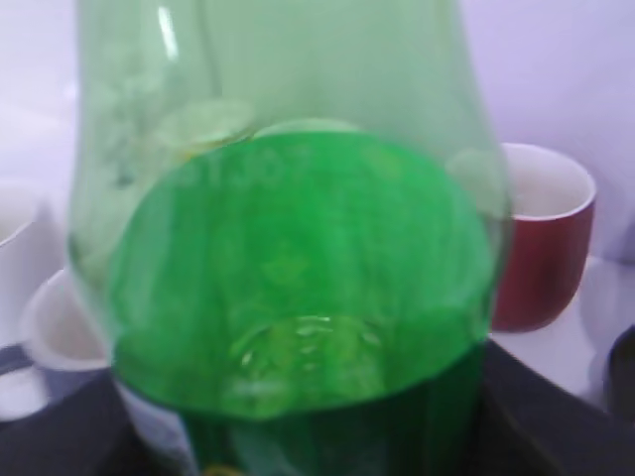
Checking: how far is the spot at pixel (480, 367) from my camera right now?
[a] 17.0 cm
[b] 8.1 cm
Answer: b
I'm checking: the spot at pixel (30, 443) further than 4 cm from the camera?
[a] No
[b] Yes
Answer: b
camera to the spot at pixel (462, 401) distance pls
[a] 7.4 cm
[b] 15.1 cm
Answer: a
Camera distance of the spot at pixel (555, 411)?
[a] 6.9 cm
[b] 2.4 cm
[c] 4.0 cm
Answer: a
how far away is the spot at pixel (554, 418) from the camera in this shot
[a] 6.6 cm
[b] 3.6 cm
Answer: a
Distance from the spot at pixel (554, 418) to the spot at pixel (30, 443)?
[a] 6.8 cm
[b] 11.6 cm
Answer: a
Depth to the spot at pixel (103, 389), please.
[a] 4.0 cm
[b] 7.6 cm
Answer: b
